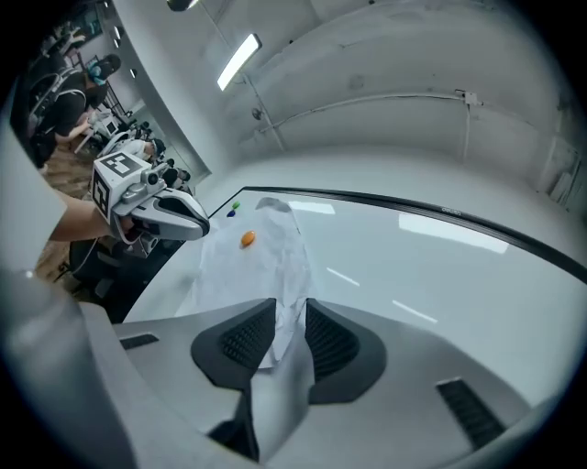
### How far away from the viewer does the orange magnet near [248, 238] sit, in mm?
~233 mm

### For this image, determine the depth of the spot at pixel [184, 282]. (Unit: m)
~0.253 m

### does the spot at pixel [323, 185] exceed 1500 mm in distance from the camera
no

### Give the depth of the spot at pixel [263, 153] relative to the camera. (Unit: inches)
~107.5 in

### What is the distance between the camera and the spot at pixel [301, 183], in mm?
~1174 mm

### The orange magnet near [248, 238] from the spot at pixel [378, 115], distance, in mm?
~1648 mm

